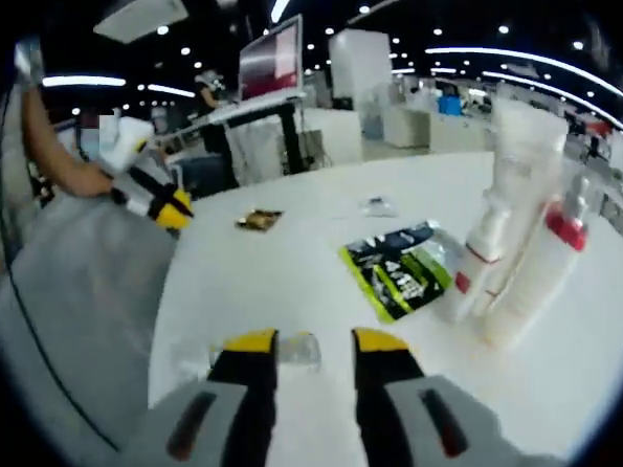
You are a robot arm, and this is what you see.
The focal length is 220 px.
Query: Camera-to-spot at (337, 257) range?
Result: 25.5 cm
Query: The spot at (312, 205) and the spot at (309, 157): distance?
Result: 196.6 cm
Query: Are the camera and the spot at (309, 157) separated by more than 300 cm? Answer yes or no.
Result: no
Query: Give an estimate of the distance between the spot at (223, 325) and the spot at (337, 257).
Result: 14.8 cm
